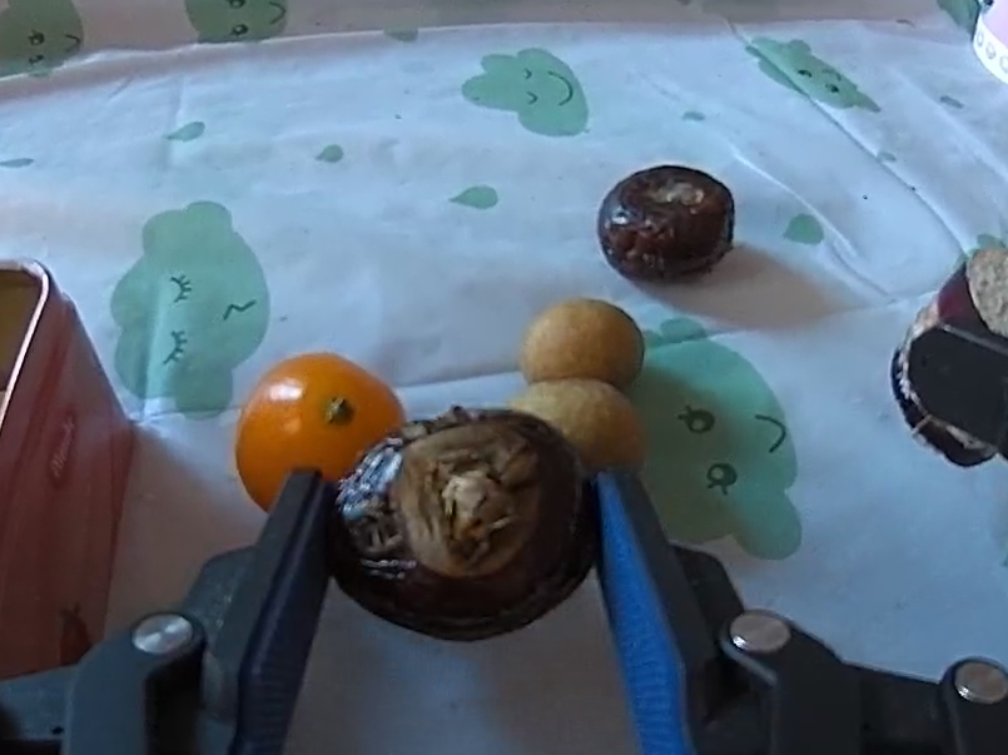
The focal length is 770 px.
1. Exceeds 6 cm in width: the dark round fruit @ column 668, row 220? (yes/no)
no
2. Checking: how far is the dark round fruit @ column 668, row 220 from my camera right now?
Roughly 18.9 cm from the viewpoint.
